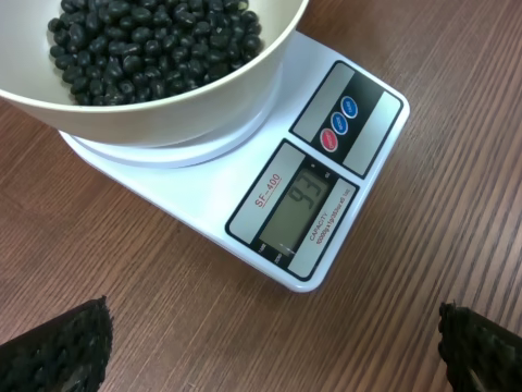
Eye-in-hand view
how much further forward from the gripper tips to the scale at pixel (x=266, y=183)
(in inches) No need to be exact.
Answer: Looks like 5 in.
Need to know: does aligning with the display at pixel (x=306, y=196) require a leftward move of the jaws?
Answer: no
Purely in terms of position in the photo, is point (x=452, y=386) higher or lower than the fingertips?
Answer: In the photo, point (x=452, y=386) appears lower than the fingertips.
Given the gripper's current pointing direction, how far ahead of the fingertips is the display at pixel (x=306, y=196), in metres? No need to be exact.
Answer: 0.12 m forward.
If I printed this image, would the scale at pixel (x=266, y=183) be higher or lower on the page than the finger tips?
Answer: In the image, the scale at pixel (x=266, y=183) appears higher than the finger tips.
